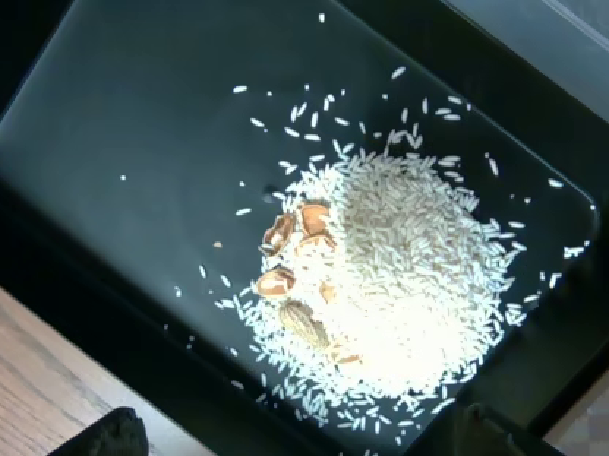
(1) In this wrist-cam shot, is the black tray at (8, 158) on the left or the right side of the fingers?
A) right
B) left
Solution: B) left
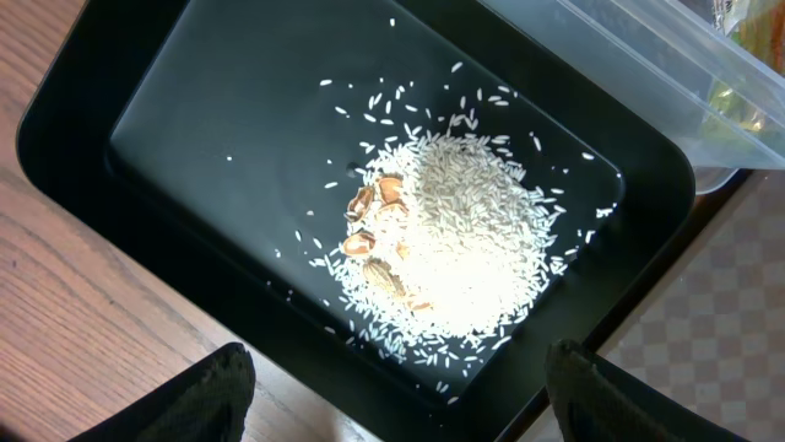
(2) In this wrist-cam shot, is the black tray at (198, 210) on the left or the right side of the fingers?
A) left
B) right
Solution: A) left
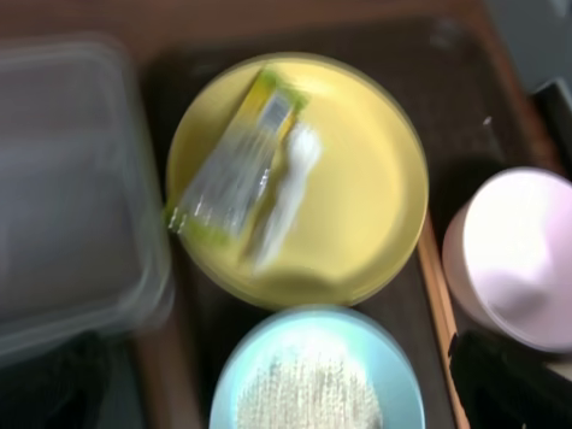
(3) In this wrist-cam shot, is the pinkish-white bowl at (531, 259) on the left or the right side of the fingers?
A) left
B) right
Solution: B) right
